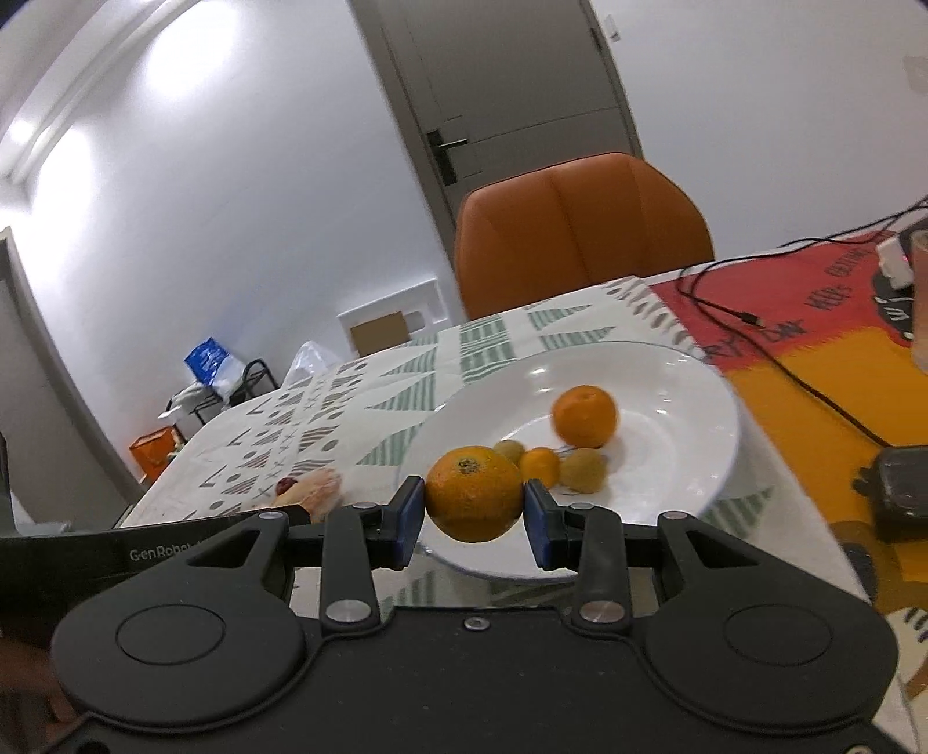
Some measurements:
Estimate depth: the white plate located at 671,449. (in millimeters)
237

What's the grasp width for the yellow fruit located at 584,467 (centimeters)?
2.6

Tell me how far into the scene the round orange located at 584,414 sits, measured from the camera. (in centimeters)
25.8

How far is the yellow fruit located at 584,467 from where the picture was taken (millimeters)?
234

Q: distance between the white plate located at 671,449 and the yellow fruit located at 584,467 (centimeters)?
5.6

